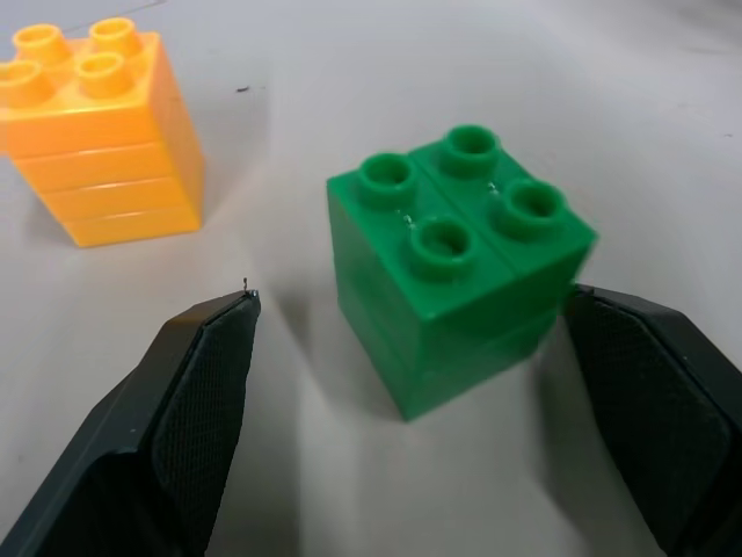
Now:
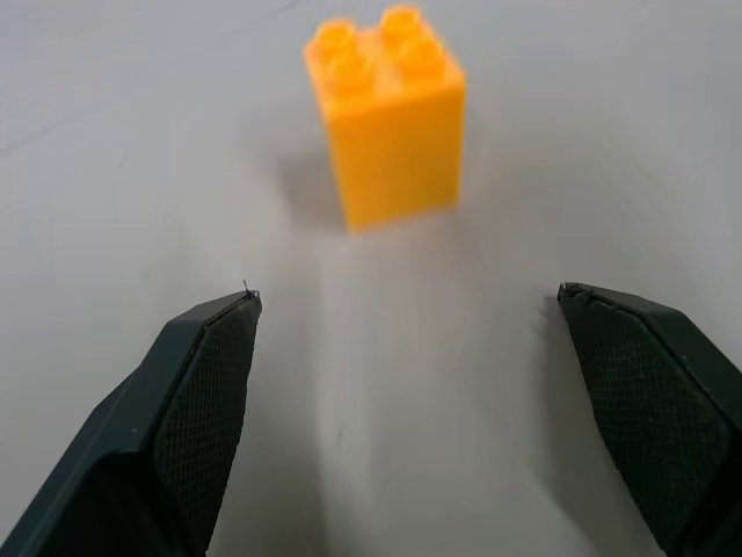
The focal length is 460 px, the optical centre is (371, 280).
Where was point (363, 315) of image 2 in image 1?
[90, 305]
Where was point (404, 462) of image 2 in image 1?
[45, 450]
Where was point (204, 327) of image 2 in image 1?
on the gripper
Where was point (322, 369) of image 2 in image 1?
[24, 353]
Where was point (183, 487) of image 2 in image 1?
on the gripper
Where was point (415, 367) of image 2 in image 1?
[108, 360]
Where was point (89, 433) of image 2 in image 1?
on the gripper
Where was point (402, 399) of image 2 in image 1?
[79, 390]
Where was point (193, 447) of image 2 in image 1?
on the gripper
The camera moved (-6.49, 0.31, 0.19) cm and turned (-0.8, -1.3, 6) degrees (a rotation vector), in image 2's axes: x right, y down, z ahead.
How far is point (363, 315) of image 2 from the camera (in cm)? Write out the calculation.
Same point in image 1: (90, 305)
Lens distortion: small
Without the rotation = (90, 305) rotated by (0.8, 1.3, -6) degrees = (108, 327)
Shift in x = 108 - 363 = -255 px
Pixels from centre = 108 - 371 = -263 px
Depth = (focal length · move right - pixels from centre · move ahead) / shift = (460 · (-6.49) - (-263) · 0.19) / (-255) = (-2985.4 - (-49.97)) / (-255) = -2935.43 / (-255) = 11.5 cm
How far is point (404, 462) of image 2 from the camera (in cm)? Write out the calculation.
Same point in image 1: (45, 450)
Lens distortion: small
Without the rotation = (45, 450) rotated by (0.8, 1.3, -6) degrees = (81, 472)
Shift in x = 81 - 404 = -323 px
Pixels from centre = 81 - 371 = -290 px
Depth = (focal length · move right - pixels from centre · move ahead) / shift = (460 · (-6.49) - (-290) · 0.19) / (-323) = (-2985.4 - (-55.1)) / (-323) = -2930.3 / (-323) = 9.1 cm
